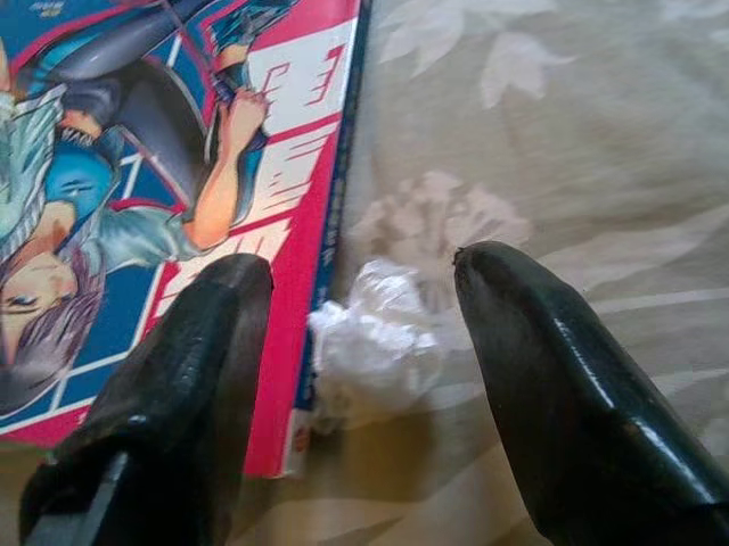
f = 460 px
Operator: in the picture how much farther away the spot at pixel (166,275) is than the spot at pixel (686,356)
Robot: 23 mm
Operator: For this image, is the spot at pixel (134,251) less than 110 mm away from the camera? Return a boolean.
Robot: false
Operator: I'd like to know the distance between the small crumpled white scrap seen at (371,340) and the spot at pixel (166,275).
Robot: 65 mm
